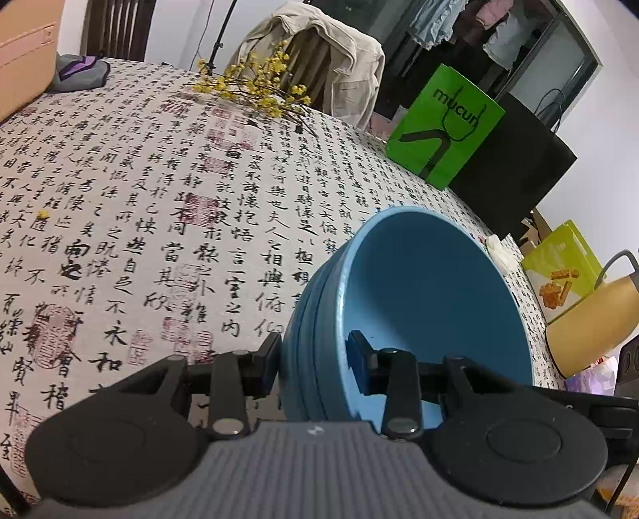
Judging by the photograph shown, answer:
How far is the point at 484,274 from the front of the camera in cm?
17.1

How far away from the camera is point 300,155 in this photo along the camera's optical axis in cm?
49.2

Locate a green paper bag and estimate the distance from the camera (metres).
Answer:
(443, 127), 0.597 metres

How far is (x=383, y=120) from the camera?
3.34 m

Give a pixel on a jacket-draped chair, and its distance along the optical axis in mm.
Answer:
(319,43), 1025 mm

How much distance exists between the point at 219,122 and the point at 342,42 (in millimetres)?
914

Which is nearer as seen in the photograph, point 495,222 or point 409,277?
point 409,277

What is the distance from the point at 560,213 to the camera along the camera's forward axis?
2.21 meters

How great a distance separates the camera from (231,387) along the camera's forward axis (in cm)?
7.7

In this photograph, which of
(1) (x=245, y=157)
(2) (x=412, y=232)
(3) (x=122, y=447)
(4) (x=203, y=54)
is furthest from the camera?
(4) (x=203, y=54)

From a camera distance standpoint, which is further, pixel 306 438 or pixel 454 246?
pixel 454 246

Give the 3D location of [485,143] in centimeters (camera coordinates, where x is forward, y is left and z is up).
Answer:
(66.4, -45.1, 33.0)

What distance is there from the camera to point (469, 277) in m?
0.18

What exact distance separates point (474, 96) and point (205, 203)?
0.61 meters

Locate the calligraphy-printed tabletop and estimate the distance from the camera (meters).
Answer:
(159, 199), 0.295 meters

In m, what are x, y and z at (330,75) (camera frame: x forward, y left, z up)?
(1.102, -0.058, 0.821)

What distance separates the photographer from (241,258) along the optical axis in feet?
0.98

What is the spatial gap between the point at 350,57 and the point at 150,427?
1.34 m

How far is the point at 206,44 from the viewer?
131.3 cm
